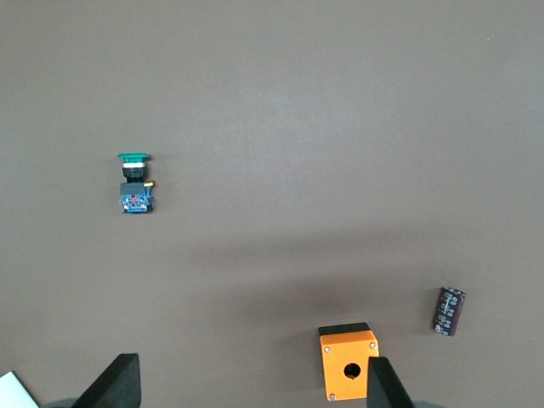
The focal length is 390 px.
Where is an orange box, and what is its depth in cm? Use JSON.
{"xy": [348, 346], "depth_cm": 50.0}
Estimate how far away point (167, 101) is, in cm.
51.9
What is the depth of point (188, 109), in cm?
52.1
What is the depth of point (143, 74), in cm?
51.5
